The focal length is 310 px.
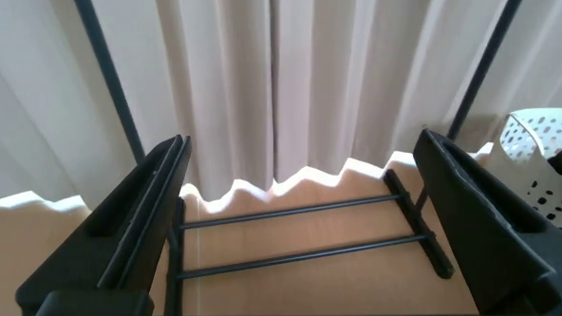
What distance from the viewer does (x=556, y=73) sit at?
3.405 ft

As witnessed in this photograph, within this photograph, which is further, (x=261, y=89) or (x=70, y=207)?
(x=70, y=207)

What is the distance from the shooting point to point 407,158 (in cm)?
121.6

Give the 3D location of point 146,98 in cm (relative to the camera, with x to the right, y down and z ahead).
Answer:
(-35.1, -15.8, 81.5)

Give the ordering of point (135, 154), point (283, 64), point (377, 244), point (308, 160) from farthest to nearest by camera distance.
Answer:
point (308, 160) → point (377, 244) → point (283, 64) → point (135, 154)

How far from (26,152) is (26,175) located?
0.109m

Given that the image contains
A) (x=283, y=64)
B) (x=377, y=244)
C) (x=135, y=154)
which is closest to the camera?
(x=135, y=154)

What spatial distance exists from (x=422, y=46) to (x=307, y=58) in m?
0.339

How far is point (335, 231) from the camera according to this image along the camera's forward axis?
989 millimetres

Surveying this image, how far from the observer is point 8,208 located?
1055mm

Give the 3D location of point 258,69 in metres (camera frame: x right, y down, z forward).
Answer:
(-0.057, -0.226, 0.796)

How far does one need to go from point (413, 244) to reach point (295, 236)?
1.173 feet

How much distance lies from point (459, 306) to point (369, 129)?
1.901 feet

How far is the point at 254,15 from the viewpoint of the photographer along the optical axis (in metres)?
0.714

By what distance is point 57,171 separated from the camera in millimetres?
951

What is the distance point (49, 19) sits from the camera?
0.658m

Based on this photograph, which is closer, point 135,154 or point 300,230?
point 135,154

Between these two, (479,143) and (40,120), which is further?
(479,143)

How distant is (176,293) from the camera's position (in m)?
0.819

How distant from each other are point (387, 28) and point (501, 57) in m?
0.408

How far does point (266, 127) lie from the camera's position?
2.986 ft

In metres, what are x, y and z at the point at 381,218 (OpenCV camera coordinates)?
(0.327, 0.197, 1.024)

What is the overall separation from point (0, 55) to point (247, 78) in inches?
21.77
